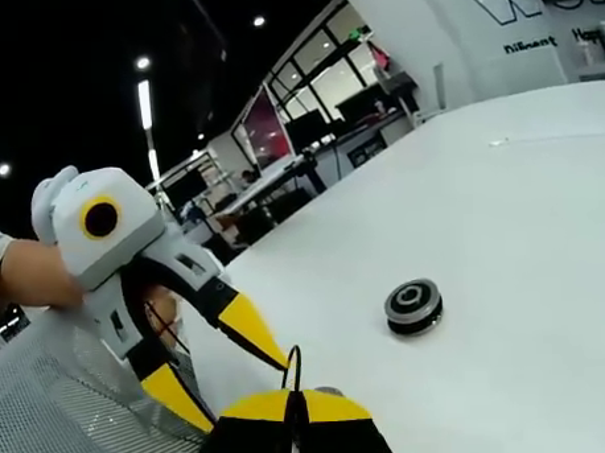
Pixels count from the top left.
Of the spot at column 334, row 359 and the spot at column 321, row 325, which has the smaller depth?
The spot at column 334, row 359.
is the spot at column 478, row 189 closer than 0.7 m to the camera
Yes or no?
Yes.
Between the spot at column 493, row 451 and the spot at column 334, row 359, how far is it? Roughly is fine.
0.14 m.
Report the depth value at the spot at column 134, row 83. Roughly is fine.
2.32 m.
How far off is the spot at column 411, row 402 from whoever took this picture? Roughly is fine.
0.13 m.
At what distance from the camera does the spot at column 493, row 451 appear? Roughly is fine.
0.07 m.
